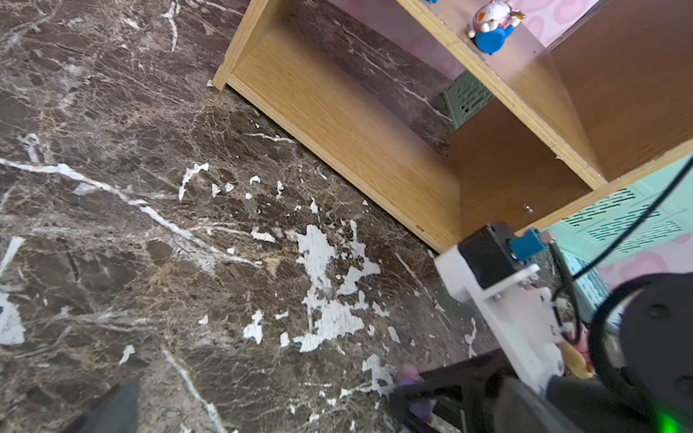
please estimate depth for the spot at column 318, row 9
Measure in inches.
21.6in.

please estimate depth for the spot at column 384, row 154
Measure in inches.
16.9in.

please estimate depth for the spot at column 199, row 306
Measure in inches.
9.6in.

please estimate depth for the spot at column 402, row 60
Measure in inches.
25.4in.

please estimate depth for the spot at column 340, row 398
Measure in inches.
11.1in.

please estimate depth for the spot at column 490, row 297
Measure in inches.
9.0in.

